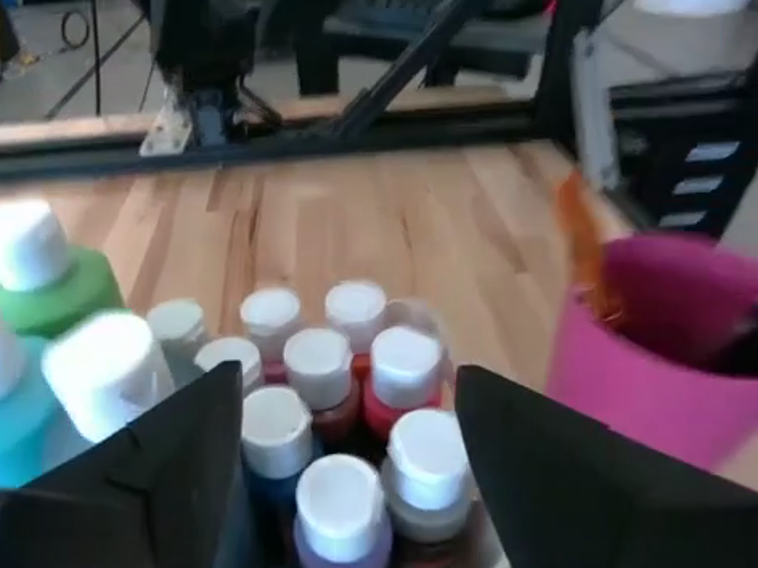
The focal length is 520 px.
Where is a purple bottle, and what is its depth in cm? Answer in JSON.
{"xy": [342, 527], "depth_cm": 15.5}
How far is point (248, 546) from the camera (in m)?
0.18
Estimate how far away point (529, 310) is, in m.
0.36
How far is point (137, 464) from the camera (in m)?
0.06
